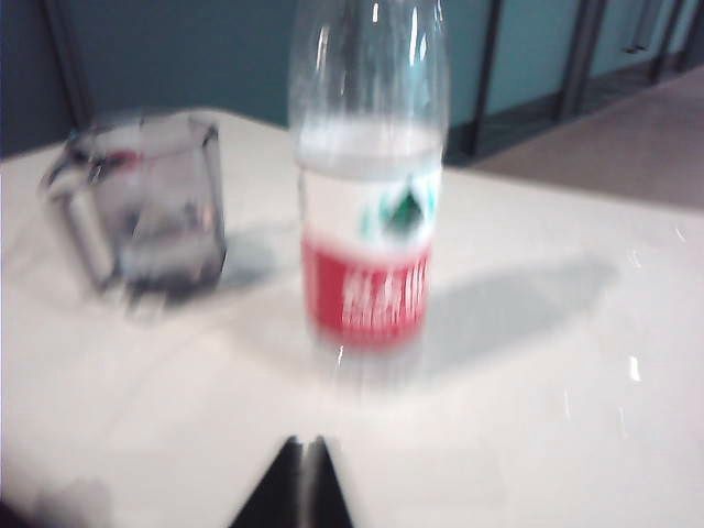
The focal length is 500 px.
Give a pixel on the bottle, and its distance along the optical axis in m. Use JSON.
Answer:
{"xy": [369, 220], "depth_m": 0.193}

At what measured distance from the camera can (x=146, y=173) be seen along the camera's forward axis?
26.7 centimetres

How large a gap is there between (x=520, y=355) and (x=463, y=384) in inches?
1.71

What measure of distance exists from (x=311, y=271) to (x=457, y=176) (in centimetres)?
33.4

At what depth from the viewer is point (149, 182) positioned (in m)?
0.27

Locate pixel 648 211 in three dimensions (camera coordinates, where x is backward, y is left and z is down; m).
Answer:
(-0.450, -0.260, -0.045)

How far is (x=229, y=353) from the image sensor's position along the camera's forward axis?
0.29 metres

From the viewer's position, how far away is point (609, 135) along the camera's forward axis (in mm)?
2869

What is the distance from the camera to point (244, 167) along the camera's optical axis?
1.742 ft

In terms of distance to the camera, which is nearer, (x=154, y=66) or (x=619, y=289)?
(x=619, y=289)

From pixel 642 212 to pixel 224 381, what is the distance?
38.7 cm

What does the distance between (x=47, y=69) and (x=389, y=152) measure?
4.513 ft

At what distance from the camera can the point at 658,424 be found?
247 mm

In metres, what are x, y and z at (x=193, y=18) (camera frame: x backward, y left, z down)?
(-1.450, 0.476, -0.704)

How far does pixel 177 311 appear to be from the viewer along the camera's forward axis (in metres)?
0.32

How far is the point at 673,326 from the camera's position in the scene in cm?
31.4

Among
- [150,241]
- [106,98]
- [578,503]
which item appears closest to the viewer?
[578,503]
